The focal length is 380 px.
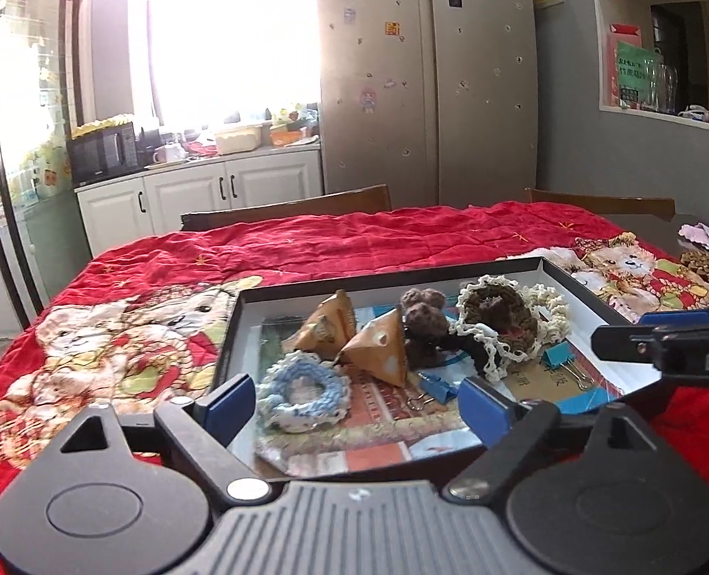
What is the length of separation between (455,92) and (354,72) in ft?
1.308

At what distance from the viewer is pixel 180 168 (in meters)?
1.660

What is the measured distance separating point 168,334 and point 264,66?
2.049 m

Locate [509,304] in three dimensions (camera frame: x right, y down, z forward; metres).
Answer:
(0.131, 0.014, 0.304)

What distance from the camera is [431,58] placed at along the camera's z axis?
1.246m

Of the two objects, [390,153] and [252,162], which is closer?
[390,153]

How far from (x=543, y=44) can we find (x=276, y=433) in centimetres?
178.0

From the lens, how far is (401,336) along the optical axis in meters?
0.269

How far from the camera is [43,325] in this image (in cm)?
34.9

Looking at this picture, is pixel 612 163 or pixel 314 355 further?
pixel 612 163

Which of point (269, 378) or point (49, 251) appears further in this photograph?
point (49, 251)

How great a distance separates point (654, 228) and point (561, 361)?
611 millimetres

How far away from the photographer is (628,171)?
3.292 ft

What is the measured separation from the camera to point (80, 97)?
1652 mm

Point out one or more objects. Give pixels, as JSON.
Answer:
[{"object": "pale blue crocheted ring", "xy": [303, 398]}]

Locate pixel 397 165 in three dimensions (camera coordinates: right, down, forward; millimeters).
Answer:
(167, -477, 1421)

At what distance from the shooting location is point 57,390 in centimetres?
26.8

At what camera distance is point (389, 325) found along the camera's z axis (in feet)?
0.885
